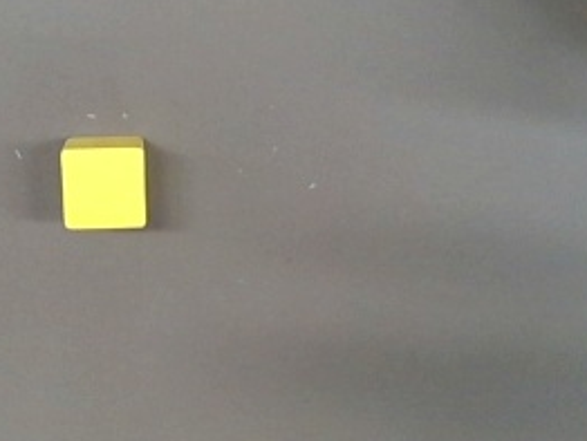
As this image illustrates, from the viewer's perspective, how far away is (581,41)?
1.901ft

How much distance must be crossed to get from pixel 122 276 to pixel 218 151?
0.348 ft

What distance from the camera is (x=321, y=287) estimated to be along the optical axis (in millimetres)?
596

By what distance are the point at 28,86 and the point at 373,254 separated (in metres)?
0.252

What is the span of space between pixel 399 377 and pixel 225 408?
4.83 inches

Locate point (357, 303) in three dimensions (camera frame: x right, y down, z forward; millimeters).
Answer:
(41, 56, 602)

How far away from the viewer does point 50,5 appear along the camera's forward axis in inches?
20.58

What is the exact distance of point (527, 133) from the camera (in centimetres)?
58.9

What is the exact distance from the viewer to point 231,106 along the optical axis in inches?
21.89

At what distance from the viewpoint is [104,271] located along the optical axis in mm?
571

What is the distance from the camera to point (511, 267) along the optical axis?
2.006ft

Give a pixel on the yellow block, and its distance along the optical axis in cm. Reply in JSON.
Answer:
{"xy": [104, 186], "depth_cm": 50.6}

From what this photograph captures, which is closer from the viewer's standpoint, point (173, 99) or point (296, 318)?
point (173, 99)

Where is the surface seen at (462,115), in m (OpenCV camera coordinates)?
(0.106, -0.068, 0.580)

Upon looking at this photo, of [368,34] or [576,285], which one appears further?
[576,285]

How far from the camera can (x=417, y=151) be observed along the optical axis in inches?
22.89

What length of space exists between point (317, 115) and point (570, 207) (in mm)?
181
